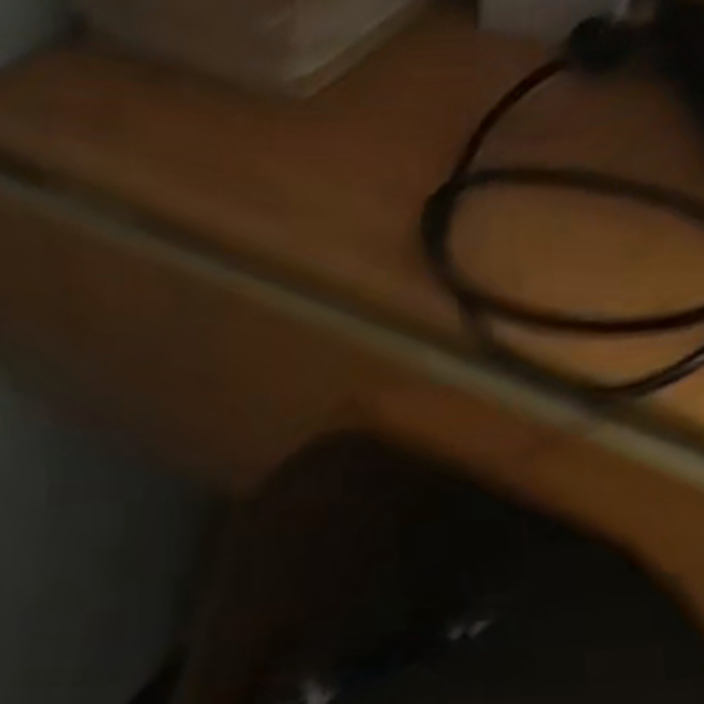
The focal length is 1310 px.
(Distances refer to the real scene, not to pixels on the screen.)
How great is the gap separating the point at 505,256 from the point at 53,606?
0.51 meters

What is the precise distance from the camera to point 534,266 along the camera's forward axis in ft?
2.20

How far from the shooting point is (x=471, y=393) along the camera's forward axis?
2.122 feet

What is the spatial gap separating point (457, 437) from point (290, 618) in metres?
0.67

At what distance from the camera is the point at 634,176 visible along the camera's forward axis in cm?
72.8

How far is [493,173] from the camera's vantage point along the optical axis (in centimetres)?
73.3

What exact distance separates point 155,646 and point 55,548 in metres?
0.19

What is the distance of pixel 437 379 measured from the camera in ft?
2.14

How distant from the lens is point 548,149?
0.75 meters

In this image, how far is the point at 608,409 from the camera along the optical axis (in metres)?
0.61

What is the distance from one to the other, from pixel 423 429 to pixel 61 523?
1.291 feet

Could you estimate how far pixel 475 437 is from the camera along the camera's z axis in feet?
2.22

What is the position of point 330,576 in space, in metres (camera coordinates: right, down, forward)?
(-0.019, 0.223, 1.313)

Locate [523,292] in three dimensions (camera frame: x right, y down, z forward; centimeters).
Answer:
(8.7, -3.0, 65.6)

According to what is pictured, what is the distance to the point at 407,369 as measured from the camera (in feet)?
2.18

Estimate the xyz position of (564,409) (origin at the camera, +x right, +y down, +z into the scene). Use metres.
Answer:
(0.101, 0.027, 0.613)
